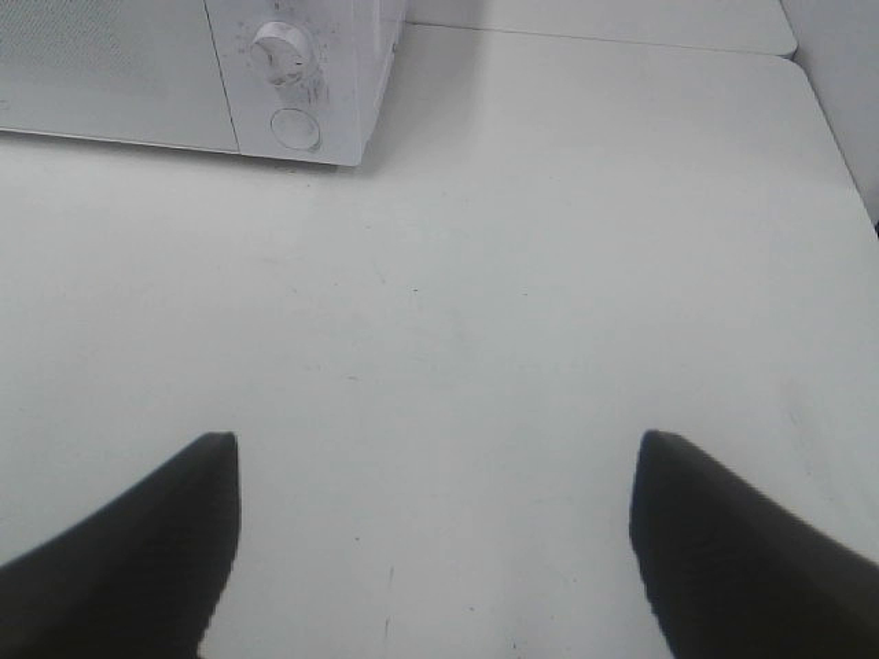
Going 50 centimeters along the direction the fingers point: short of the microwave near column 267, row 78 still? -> No
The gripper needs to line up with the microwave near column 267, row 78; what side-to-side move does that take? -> Approximately 10.4 centimeters to the left.
